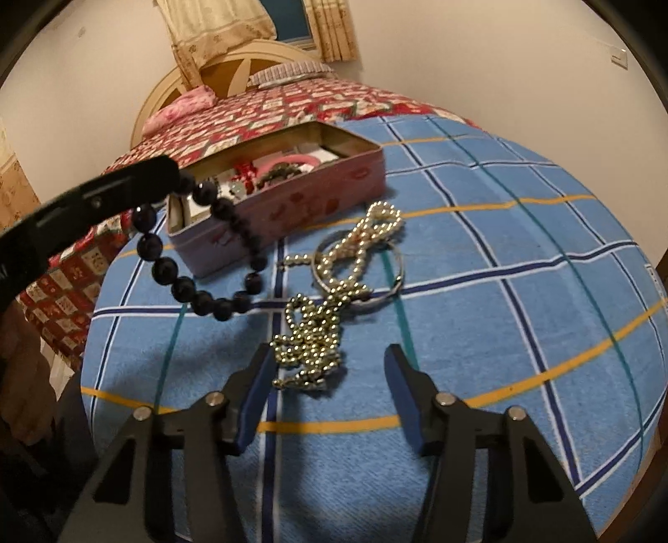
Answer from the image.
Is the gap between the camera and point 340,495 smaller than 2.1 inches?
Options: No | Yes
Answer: No
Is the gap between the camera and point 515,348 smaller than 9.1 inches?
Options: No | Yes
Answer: Yes
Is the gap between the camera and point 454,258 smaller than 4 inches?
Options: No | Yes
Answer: No
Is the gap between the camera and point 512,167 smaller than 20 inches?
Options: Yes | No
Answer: Yes
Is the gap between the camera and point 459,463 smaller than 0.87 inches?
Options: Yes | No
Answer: No
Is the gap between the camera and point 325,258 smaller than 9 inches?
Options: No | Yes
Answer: Yes
